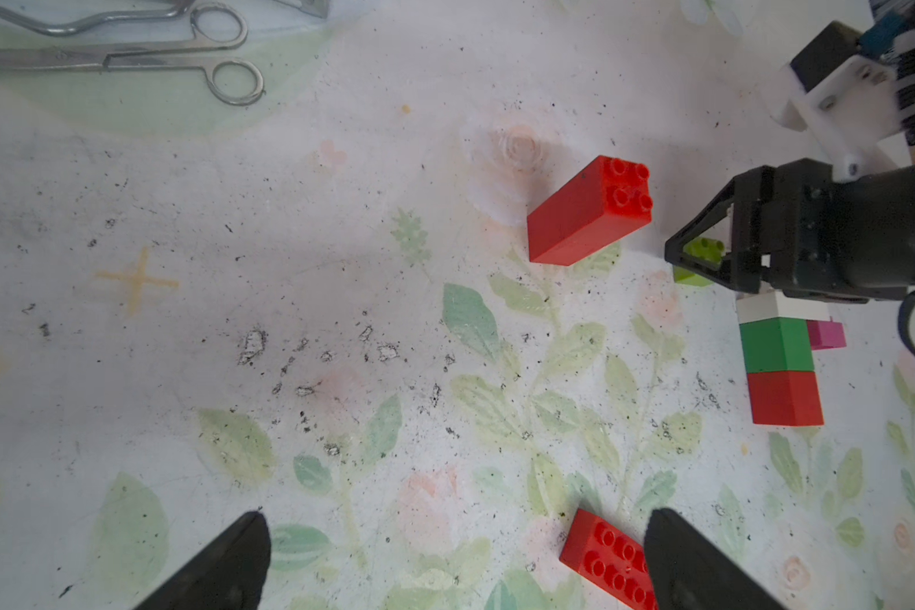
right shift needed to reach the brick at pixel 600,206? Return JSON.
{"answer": true}

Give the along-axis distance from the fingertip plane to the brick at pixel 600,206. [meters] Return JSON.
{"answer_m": 0.143}

